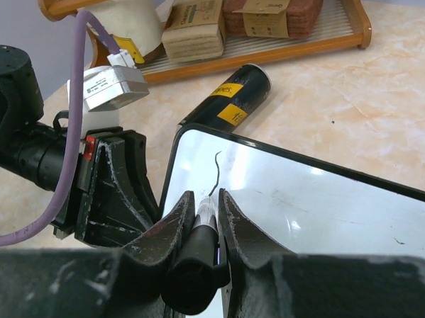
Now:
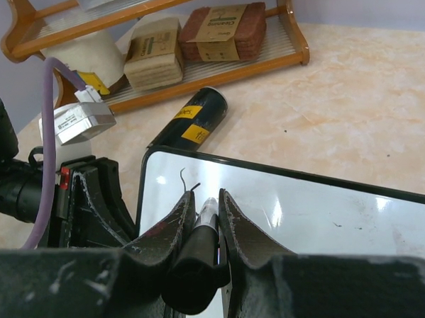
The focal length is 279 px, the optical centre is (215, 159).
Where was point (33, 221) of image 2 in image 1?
[53, 190]
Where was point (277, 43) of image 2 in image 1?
[332, 22]
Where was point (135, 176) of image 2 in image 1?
[163, 153]
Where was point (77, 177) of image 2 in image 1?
[103, 148]
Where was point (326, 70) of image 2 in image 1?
[387, 57]
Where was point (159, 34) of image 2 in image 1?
[202, 2]
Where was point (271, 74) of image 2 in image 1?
[322, 57]
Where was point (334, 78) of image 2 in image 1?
[397, 67]
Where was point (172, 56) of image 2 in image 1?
[214, 27]
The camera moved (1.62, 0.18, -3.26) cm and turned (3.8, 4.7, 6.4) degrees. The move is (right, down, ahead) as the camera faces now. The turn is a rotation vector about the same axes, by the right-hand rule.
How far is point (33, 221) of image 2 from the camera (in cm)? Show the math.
Same point in image 1: (53, 190)
Lens distortion: small
Corrected for the turn = (53, 190) rotated by (-3.8, -4.7, -6.4) degrees = (25, 232)
Parallax in y = 232 − 221 = 11 px
Pixels from centre = 232 − 159 = 73 px
Depth = (focal length × move down − pixels from centre × move ahead) / parallax = (279 × 0.18 − 73 × (-3.26)) / 11 = (50.22 − (-237.98)) / 11 = 288.2 / 11 = 26.2 cm
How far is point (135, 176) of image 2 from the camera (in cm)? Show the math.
Same point in image 1: (163, 153)
Lens distortion: small
Corrected for the turn = (163, 153) rotated by (-3.8, -4.7, -6.4) degrees = (140, 179)
Parallax in x = 140 − 135 = 5 px, too small to triangulate
Depth ≈ 44.7 cm
